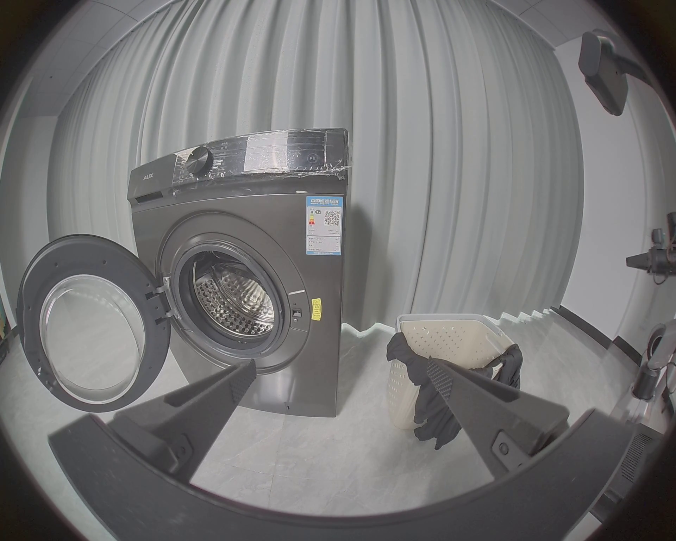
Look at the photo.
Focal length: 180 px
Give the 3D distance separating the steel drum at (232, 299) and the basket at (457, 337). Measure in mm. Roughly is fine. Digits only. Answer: 868
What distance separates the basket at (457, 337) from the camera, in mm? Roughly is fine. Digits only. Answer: 637
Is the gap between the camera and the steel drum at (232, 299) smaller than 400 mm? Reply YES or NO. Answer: NO
